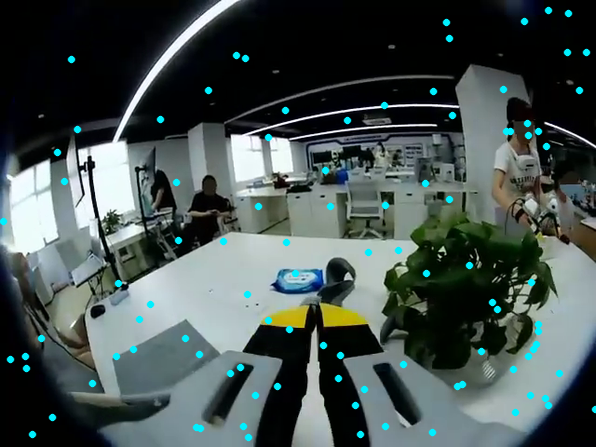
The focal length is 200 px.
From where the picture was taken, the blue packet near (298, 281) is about 2.1 ft away.
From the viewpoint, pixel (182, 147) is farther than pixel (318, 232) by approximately 3.9 ft.
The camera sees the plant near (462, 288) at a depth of 0.6 ft.
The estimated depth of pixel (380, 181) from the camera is 8.2 ft.
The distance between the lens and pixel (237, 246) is 3.5 ft.
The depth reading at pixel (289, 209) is 9.9 ft.
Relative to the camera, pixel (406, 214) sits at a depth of 7.7 ft.
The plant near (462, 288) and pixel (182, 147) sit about 18.4 ft from each other.
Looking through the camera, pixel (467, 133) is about 7.4 ft away.
